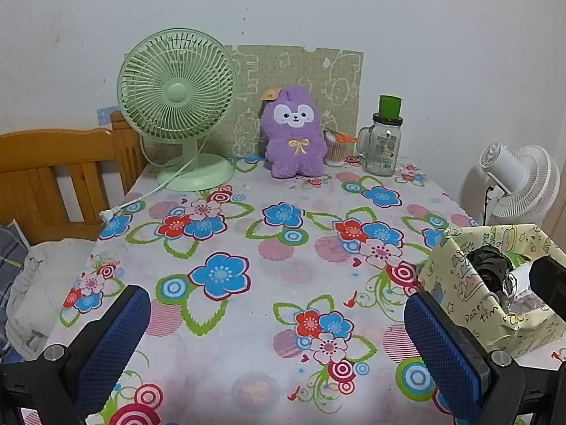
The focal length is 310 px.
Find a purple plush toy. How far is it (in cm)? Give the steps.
Pixel: (290, 118)
Edges: (267, 137), (322, 128)
Span in the image = √((322 − 267)² + (137 − 128)²) = 56 px
Physical span ≈ 12.5 cm
Depth = focal length × physical span ÷ span in the image = 310 × 12.5 ÷ 56 = 69.2 cm
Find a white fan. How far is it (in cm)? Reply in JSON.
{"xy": [527, 175], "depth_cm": 69.3}
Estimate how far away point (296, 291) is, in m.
0.382
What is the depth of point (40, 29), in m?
0.535
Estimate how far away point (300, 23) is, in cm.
64.5
